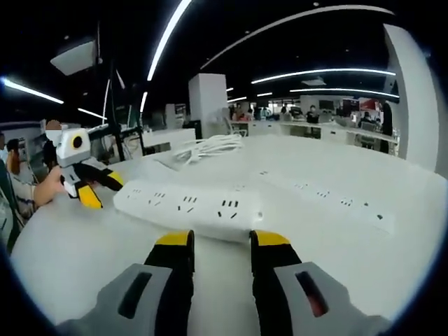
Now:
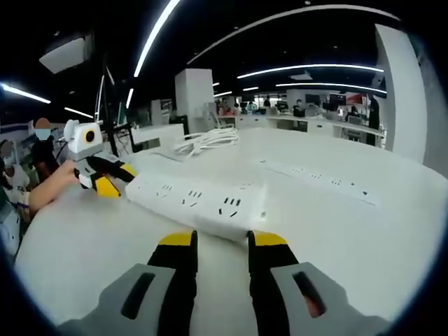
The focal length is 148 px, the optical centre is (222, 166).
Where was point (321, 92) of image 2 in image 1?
[335, 98]
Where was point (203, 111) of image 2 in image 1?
[216, 116]
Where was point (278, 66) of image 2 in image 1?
[291, 71]
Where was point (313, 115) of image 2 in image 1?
[327, 122]
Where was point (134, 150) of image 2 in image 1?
[143, 153]
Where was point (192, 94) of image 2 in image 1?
[206, 99]
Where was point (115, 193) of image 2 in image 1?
[97, 204]
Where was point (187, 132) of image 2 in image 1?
[200, 137]
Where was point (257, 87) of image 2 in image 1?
[271, 93]
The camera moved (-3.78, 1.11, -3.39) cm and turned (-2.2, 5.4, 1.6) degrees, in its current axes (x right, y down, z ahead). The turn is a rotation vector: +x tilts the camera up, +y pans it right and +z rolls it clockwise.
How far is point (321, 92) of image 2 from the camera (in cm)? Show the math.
Same point in image 1: (335, 98)
Lens distortion: too large to triangulate
Depth: about 367.3 cm
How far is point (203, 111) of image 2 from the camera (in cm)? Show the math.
Same point in image 1: (216, 116)
Lens distortion: small
With the camera's turn undone = (216, 116) rotated by (2.2, -5.4, -1.6) degrees = (200, 109)
Parallax in x = 200 - 203 = -3 px, too small to triangulate
Depth: about 390.8 cm
